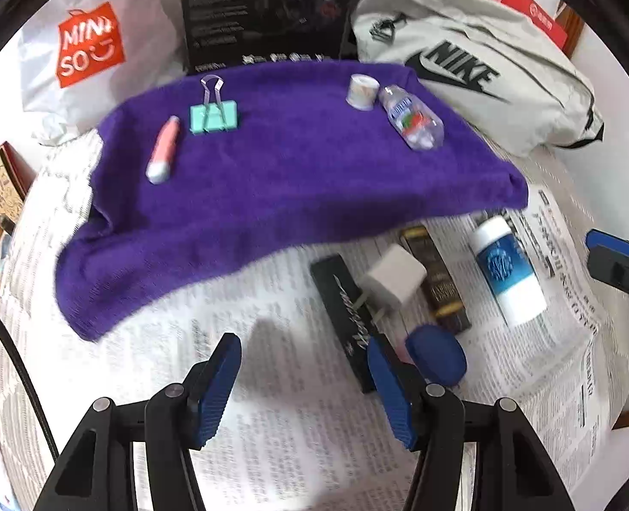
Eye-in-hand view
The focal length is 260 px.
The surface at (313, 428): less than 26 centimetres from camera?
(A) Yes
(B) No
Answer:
(A)
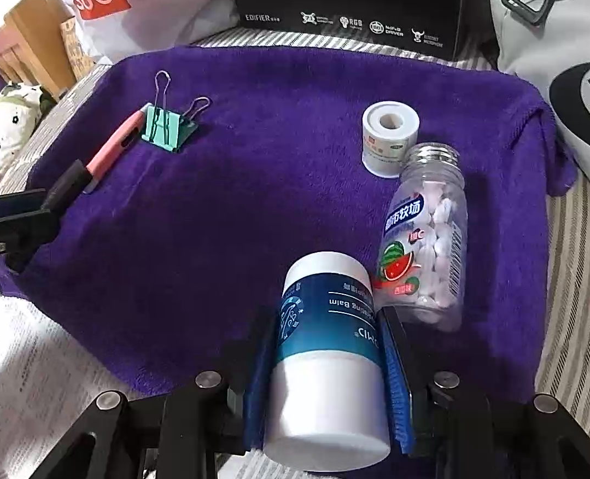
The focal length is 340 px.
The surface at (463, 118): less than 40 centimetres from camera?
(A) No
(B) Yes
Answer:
(B)
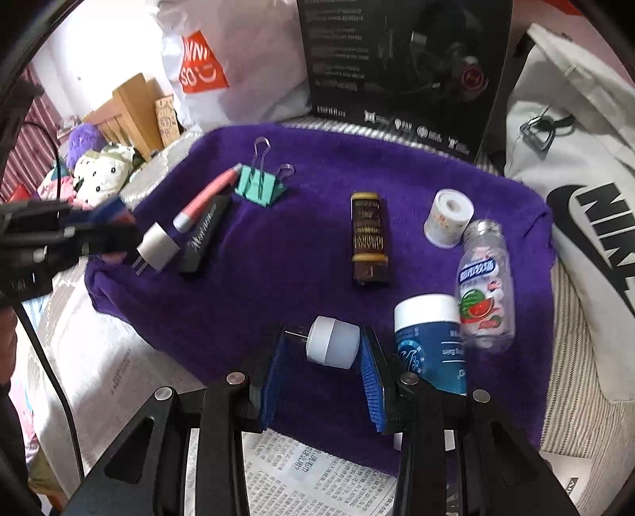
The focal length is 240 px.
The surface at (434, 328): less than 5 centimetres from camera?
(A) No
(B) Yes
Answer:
(A)
